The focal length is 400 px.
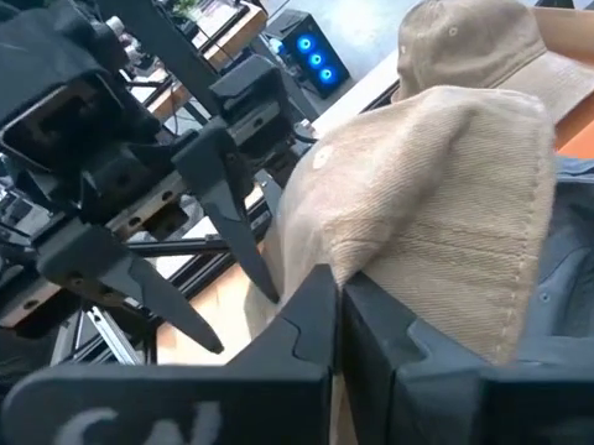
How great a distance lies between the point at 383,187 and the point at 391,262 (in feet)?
0.065

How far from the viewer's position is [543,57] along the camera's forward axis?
41.3cm

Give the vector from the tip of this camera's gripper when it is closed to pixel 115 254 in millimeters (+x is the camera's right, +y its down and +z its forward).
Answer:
(-94, -4, 75)

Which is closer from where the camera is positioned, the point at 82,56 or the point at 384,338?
the point at 384,338

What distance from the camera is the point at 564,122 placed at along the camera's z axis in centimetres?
41.0

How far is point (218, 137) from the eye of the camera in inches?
7.58

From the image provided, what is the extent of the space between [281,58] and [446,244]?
2.911m

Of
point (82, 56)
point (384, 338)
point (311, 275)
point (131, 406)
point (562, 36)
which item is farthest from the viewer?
point (562, 36)

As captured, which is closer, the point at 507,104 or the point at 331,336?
the point at 331,336

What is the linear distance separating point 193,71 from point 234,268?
31.8 cm

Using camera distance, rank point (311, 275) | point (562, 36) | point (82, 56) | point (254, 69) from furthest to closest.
point (562, 36) → point (254, 69) → point (82, 56) → point (311, 275)

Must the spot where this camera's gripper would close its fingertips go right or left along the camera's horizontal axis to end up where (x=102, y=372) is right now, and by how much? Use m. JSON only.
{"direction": "left", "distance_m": 0.029}

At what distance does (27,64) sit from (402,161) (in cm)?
14.7

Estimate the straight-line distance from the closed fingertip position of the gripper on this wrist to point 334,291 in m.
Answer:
0.022

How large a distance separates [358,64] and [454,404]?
2.929m

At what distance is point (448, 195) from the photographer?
10.6cm

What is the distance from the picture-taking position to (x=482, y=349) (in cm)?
9.9

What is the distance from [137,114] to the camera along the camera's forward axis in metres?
0.196

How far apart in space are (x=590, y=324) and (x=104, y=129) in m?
0.340

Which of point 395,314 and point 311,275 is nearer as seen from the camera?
point 395,314

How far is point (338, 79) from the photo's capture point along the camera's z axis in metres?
2.821

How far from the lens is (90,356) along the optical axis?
764 millimetres

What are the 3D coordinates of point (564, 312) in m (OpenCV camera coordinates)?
(0.201, 0.067, 0.298)

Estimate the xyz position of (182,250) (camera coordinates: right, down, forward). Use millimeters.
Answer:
(-183, 44, 645)

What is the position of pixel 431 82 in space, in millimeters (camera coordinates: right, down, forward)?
(152, -159, 453)

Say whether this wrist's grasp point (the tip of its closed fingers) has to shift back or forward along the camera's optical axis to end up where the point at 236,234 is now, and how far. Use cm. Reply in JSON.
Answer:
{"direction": "forward", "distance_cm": 7.5}

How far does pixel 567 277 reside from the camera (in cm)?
30.3
